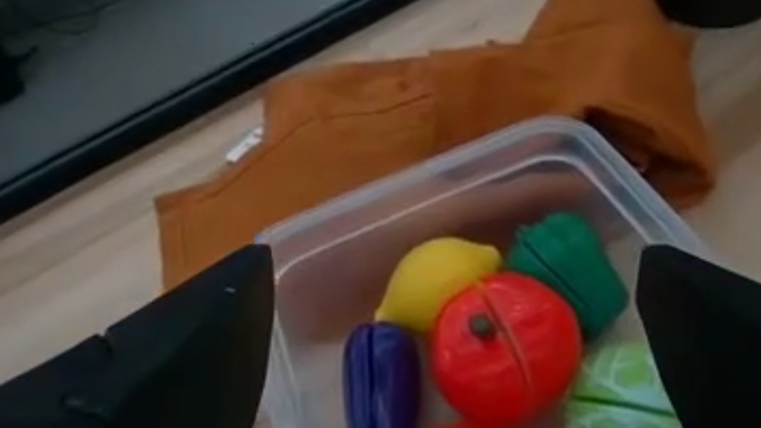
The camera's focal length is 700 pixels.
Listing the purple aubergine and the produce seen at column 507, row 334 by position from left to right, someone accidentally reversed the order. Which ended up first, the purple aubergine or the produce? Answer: the produce
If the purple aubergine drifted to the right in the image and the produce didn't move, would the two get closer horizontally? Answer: yes
